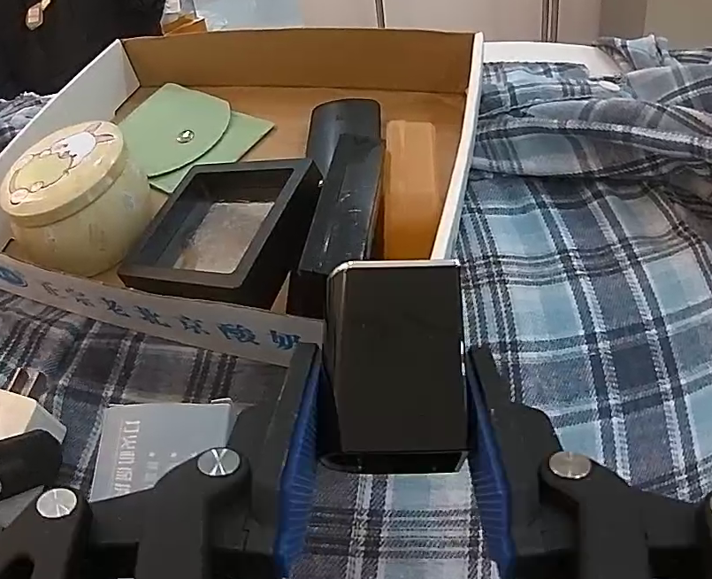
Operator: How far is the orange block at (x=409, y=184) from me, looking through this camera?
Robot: 19.0 cm
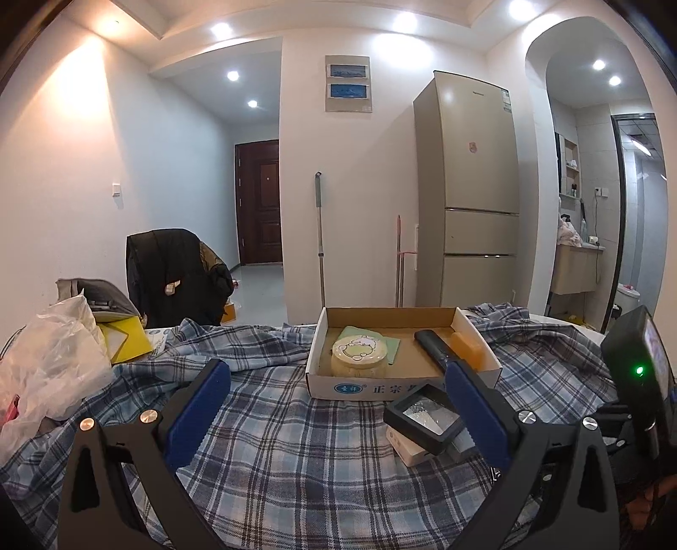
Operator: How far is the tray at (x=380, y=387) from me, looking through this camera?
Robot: 27.6 cm
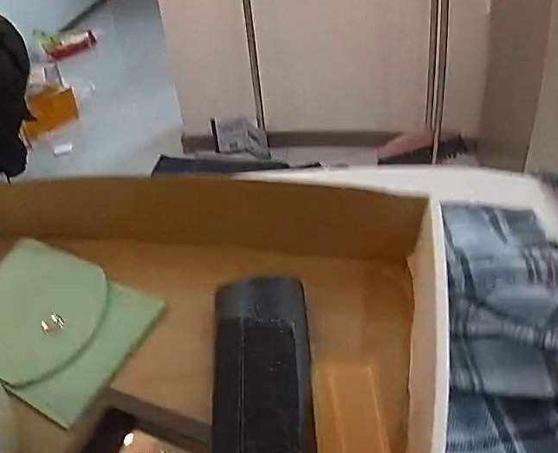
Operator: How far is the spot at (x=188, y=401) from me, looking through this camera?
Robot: 19.2 cm
